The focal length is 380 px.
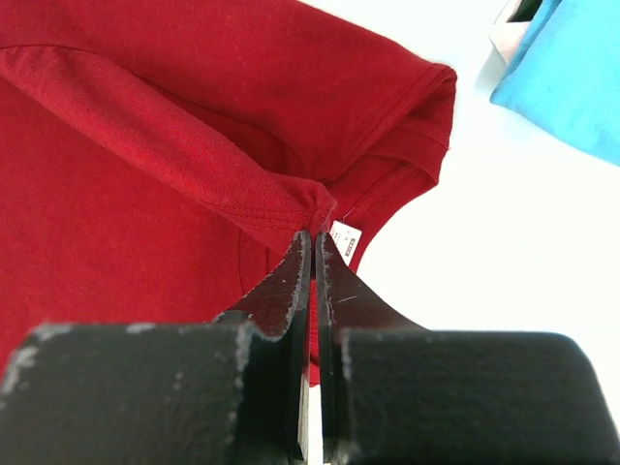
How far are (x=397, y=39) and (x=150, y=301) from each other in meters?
0.242

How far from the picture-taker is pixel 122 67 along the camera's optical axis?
24.4 cm

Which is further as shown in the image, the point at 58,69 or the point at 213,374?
the point at 58,69

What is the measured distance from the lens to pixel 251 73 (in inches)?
9.25

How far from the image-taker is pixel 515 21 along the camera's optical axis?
0.722 ft

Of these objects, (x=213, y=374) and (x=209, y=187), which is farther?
(x=209, y=187)

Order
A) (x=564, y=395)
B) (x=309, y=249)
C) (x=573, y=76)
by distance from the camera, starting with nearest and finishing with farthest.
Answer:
(x=564, y=395)
(x=309, y=249)
(x=573, y=76)

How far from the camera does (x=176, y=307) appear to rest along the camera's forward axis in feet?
0.882

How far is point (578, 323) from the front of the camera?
251mm

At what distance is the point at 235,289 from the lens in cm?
26.1

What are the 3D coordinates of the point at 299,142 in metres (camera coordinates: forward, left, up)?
(0.236, 0.009, 0.057)

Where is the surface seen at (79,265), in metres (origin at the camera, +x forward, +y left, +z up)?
(0.271, 0.169, -0.022)

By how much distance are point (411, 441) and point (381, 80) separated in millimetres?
225

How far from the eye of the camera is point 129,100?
0.241 meters

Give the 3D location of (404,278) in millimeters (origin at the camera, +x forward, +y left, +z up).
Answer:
(257, -61, -30)

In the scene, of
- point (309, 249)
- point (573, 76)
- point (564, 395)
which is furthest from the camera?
point (573, 76)

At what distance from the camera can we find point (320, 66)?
23.1 cm

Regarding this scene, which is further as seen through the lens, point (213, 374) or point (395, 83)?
point (395, 83)

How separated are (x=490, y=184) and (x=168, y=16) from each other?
9.07 inches

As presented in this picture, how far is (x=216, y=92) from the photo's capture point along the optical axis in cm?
24.1

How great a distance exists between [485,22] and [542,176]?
0.331 ft

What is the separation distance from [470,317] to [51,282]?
30.1 centimetres
